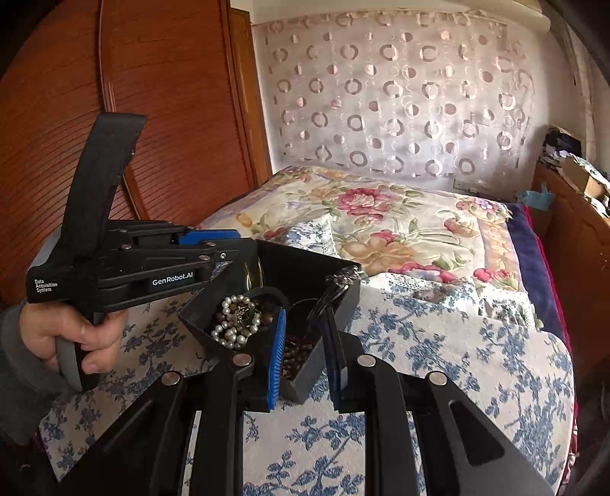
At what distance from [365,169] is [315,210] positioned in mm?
1135

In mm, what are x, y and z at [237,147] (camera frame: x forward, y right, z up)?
(1163, -368, 606)

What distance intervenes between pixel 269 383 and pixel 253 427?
0.433ft

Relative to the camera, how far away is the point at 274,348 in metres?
0.087

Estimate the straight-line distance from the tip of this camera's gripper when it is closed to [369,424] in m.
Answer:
0.078

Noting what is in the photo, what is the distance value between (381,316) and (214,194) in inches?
43.38

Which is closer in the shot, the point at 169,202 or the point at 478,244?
the point at 478,244

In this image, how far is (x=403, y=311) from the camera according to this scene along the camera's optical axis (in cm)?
23.0

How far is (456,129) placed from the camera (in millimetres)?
1324

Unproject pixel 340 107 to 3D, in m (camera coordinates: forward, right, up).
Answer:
(1.656, 0.303, 1.250)

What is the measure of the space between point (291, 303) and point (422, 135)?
1860 mm

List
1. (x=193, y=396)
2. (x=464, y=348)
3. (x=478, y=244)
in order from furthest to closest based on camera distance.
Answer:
(x=478, y=244), (x=464, y=348), (x=193, y=396)

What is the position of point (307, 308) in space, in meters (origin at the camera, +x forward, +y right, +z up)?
(0.243, 0.004, -0.053)

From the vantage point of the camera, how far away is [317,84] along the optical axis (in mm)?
1599

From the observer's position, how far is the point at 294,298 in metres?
0.257

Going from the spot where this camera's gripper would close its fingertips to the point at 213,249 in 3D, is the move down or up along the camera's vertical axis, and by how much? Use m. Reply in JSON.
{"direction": "up", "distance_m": 0.042}

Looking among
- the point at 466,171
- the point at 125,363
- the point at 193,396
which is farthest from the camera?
the point at 466,171

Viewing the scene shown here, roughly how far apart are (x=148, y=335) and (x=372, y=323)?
268 mm

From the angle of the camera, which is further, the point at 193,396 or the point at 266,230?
the point at 266,230

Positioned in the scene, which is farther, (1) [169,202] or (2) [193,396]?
(1) [169,202]

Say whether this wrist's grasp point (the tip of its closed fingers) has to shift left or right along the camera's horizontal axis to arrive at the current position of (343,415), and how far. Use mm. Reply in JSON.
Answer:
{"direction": "right", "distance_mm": 31}

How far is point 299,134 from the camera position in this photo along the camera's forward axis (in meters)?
1.965

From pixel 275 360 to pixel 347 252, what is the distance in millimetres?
692

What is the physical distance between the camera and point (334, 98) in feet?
5.318

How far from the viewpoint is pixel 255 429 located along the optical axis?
153mm

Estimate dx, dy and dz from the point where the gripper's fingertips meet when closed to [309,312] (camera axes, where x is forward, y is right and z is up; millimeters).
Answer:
(107, 4, -20)

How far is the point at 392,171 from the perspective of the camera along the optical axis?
180.0 cm
